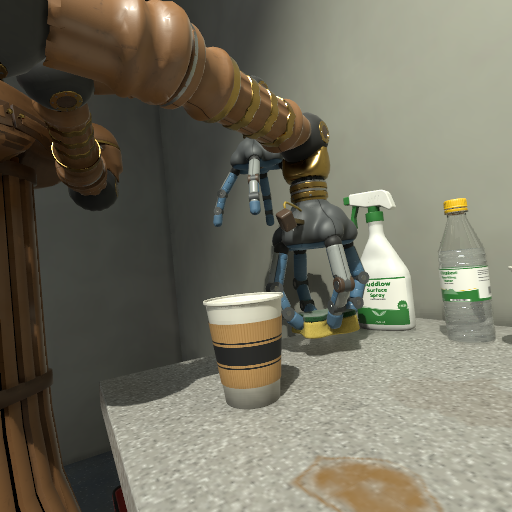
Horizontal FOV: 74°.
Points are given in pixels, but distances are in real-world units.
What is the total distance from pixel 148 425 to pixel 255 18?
4.412 feet

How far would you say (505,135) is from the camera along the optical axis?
560 mm

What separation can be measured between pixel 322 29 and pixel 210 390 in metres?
0.96

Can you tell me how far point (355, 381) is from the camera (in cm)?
39.3

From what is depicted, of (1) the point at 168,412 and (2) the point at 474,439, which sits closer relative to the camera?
(2) the point at 474,439

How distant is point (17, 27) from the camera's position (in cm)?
22.4

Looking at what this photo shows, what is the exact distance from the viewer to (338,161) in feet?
2.95

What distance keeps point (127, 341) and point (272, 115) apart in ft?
6.91

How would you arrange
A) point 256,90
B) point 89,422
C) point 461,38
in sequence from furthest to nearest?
point 89,422
point 461,38
point 256,90

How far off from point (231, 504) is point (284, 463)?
0.05 meters

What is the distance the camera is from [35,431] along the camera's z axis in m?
0.80

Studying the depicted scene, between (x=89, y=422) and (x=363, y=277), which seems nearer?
(x=363, y=277)

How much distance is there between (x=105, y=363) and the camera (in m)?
2.12

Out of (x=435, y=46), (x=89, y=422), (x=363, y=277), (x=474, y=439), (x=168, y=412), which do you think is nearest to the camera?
(x=474, y=439)

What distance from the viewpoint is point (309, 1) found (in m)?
0.95

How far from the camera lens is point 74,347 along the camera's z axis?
2.05 metres

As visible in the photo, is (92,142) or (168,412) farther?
(92,142)

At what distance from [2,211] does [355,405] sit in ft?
2.81

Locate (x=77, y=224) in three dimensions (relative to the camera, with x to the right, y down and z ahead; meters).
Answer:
(-1.115, -0.197, 2.105)

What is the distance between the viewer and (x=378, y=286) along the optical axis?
0.63 metres

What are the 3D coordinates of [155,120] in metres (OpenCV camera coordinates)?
(-0.713, -0.962, 2.392)

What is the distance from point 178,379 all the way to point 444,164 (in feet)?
2.02

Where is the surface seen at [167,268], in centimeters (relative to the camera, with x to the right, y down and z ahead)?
(-61.9, 8.7, 235.6)
